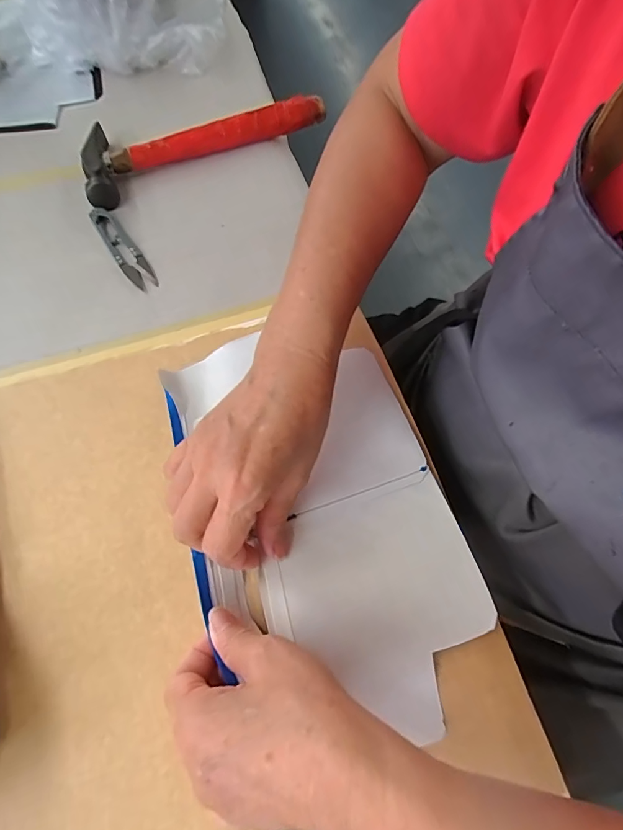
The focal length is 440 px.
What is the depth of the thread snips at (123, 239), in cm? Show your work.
Edges: (92, 209), (146, 290)
Real span ≈ 8.8 cm
Span in the image = √((146 − 92)² + (290 − 209)²) = 97 px
Depth = focal length × real span / span in the image = 440 × 8.8 / 97 = 39.9 cm
